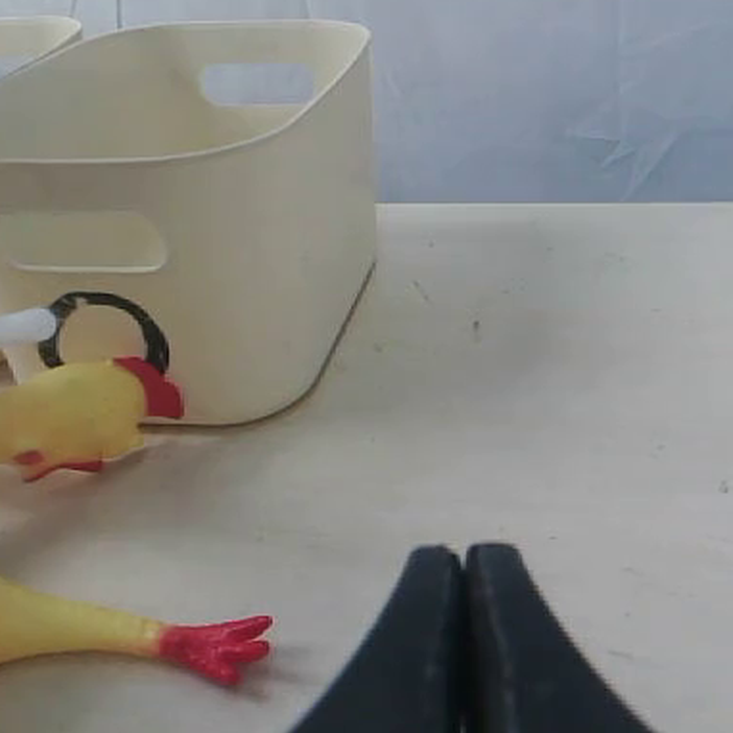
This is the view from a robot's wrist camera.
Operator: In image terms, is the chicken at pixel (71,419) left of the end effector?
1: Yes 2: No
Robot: 1
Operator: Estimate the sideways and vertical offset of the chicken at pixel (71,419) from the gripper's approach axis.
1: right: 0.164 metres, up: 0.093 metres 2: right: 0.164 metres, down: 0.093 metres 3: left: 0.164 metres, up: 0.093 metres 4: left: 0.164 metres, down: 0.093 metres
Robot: 4
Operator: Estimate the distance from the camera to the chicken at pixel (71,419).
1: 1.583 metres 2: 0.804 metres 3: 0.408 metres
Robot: 3
